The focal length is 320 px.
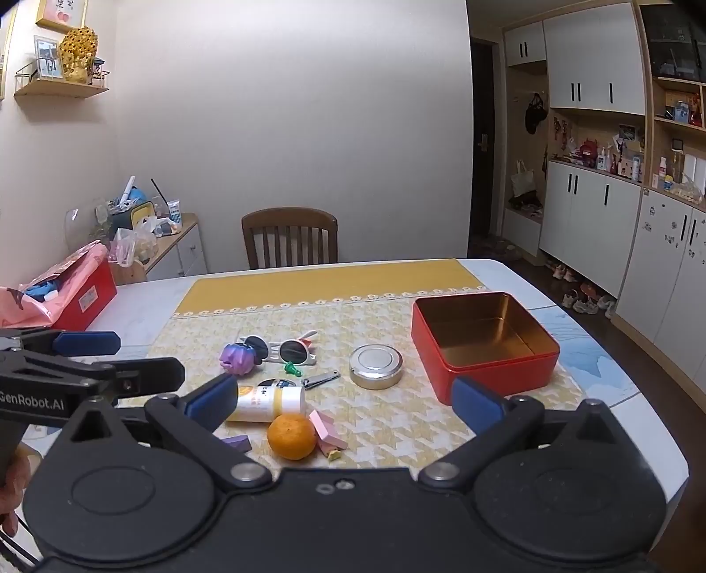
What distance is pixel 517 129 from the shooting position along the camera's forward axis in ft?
8.573

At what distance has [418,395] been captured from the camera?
1.380 ft

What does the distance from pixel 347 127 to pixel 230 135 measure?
1.635 feet

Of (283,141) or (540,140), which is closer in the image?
(283,141)

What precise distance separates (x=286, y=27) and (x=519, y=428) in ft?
5.052

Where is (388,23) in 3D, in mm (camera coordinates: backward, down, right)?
(-1046, -1213, 185)

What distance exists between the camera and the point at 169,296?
716mm

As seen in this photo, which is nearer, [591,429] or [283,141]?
[591,429]

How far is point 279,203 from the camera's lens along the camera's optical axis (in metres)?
1.370

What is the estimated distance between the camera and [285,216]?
1.324 meters

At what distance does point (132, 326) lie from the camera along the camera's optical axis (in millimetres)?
603

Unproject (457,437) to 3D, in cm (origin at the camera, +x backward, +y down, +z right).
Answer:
(-35.1, 16.2, 13.2)

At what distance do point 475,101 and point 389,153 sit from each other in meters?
2.092

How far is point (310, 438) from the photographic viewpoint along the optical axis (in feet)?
1.062

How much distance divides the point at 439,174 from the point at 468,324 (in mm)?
1074

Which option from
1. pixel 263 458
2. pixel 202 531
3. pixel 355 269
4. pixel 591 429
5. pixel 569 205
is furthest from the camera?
pixel 569 205

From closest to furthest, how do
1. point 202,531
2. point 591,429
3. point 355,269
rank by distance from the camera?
point 202,531, point 591,429, point 355,269

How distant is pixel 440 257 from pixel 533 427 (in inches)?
62.84

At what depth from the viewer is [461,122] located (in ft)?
4.231

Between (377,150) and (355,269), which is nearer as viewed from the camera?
(355,269)

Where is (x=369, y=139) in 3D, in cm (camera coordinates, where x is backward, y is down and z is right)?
(-129.3, -69.2, 10.4)

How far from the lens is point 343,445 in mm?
344

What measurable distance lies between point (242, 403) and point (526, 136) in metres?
3.462
